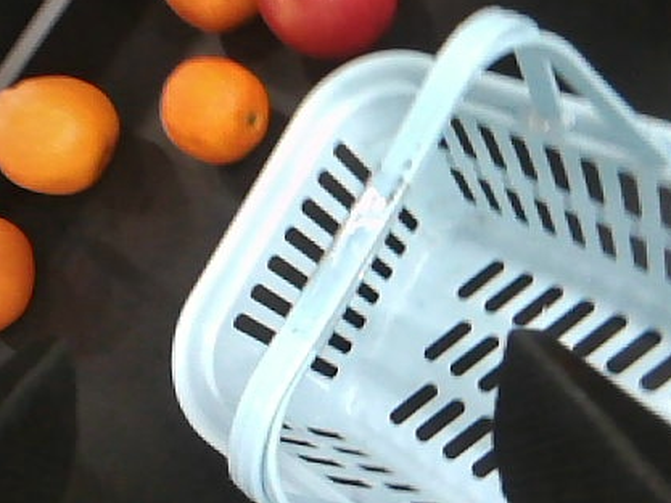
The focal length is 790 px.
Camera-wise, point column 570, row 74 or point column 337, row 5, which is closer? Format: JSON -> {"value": "point column 570, row 74"}
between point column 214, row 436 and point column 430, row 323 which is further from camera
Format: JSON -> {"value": "point column 430, row 323"}
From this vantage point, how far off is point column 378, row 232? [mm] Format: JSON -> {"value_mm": 232}
